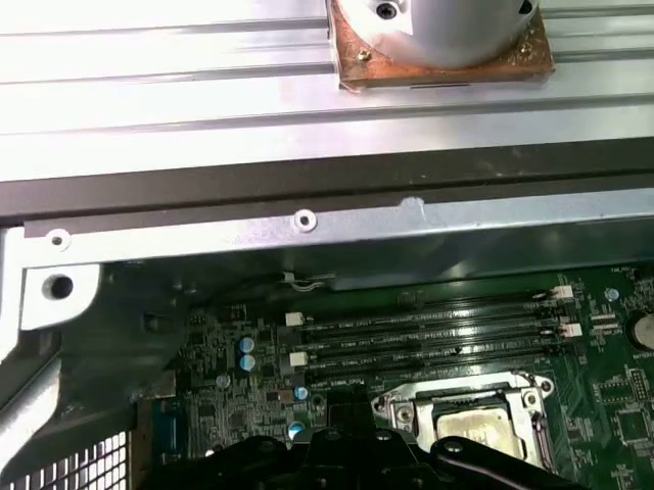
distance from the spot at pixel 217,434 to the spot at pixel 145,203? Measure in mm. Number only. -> 166
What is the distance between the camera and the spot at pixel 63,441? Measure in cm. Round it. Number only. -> 13
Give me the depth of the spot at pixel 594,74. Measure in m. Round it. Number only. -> 0.30
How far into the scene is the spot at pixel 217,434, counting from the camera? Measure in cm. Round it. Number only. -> 21
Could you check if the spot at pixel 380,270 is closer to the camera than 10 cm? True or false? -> False.
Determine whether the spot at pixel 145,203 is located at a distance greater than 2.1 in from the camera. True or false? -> True.
